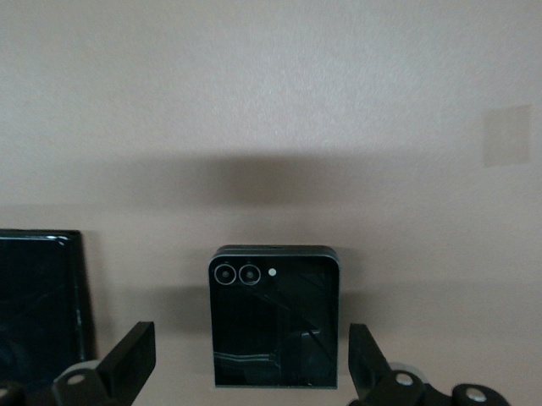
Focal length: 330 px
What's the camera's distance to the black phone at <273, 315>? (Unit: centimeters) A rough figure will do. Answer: Somewhere near 17 cm.
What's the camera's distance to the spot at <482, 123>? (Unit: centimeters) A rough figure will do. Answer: Somewhere near 17 cm.
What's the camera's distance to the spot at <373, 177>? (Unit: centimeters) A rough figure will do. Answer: Somewhere near 18 cm.
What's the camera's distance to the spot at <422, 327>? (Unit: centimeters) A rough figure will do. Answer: Somewhere near 19 cm.
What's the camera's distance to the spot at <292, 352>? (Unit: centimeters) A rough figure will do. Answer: Somewhere near 18 cm.
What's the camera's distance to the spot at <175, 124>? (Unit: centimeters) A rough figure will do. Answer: Somewhere near 18 cm.
